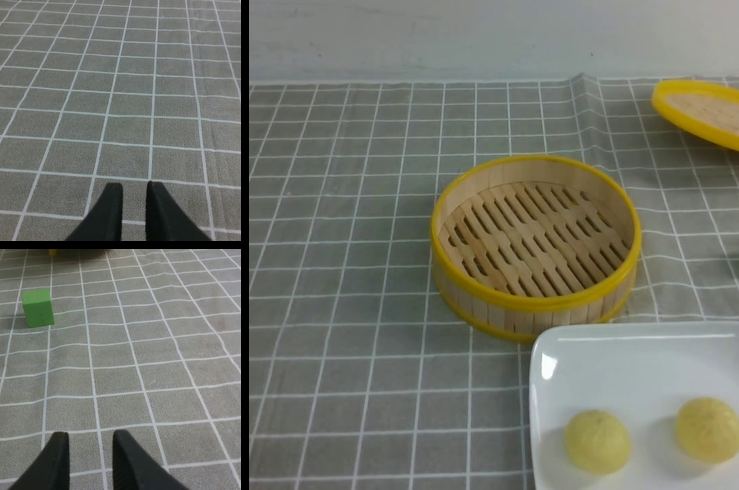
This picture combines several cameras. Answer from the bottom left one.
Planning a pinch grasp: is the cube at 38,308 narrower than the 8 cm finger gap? yes
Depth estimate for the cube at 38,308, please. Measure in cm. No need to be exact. 38
